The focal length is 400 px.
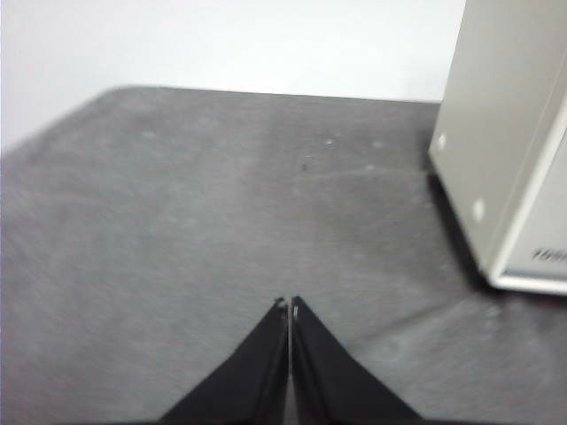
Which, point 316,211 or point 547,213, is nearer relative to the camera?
point 547,213

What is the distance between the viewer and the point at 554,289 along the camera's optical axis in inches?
10.62

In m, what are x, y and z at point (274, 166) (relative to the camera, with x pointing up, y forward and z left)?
(0.053, 0.466, 0.019)

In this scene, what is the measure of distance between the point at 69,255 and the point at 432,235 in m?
0.305

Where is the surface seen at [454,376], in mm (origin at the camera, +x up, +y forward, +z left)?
(-98, 241, -98)

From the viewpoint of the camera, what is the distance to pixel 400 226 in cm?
37.4

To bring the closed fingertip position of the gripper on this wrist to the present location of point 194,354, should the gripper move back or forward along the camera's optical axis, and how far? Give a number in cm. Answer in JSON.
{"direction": "forward", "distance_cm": 12.3}

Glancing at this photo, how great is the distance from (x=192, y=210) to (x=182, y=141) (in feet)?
0.552

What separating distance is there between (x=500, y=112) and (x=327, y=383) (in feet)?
0.841

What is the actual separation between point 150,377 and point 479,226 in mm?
239

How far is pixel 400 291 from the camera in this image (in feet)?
0.985

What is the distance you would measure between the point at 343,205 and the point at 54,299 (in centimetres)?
25.6

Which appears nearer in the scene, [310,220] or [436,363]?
[436,363]

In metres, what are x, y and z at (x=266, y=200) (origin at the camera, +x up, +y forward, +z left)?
(0.012, 0.403, 0.024)

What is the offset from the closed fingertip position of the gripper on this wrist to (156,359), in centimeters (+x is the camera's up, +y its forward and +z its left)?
(-5.8, 12.0, 8.1)

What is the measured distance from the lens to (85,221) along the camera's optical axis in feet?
1.178

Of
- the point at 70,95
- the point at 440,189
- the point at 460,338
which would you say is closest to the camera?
the point at 460,338

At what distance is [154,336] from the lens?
0.257 metres

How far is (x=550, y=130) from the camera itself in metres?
0.213

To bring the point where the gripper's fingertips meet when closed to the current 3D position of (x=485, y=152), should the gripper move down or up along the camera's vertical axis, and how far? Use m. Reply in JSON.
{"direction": "up", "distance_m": 0.073}

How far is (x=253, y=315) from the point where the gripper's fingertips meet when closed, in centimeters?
15.9

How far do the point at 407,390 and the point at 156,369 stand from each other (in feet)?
0.480

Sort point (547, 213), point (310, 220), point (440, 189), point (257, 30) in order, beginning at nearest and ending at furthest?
point (547, 213)
point (310, 220)
point (440, 189)
point (257, 30)

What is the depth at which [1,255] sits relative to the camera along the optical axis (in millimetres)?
316

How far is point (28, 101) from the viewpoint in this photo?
74.9 cm

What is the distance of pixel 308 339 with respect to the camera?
0.092 metres
